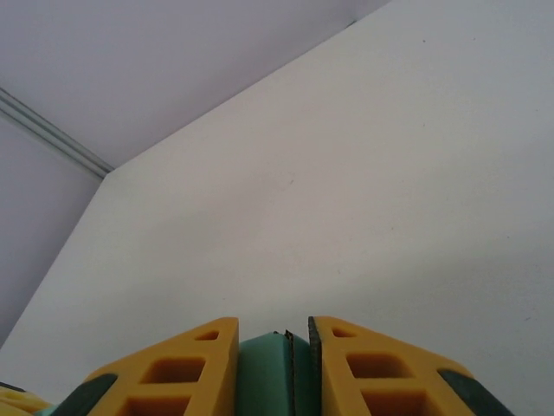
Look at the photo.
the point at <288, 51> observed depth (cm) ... 47.9
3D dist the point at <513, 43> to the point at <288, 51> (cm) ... 30.8
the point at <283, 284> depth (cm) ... 23.5
